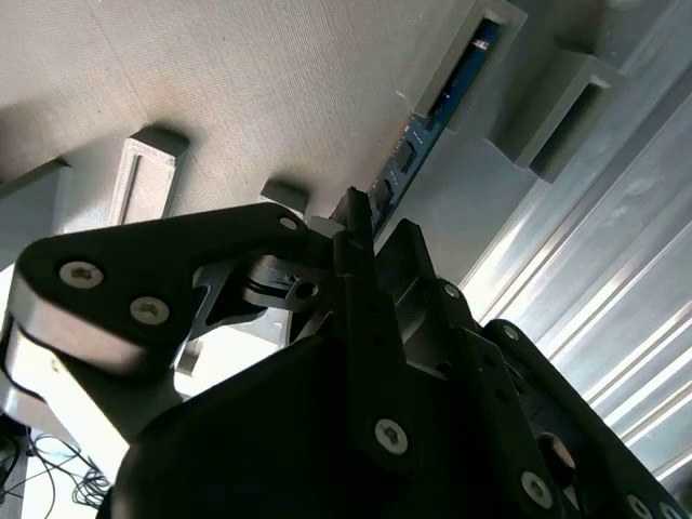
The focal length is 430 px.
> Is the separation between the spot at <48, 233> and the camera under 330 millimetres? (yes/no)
yes
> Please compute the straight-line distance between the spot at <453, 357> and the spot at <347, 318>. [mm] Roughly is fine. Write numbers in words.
twenty-seven millimetres
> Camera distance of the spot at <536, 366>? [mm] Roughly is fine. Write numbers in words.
one hundred eleven millimetres
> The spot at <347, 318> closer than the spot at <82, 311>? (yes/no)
no
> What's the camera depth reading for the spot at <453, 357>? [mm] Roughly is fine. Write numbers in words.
ninety-five millimetres
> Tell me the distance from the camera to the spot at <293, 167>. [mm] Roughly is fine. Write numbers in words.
one hundred fifty-seven millimetres
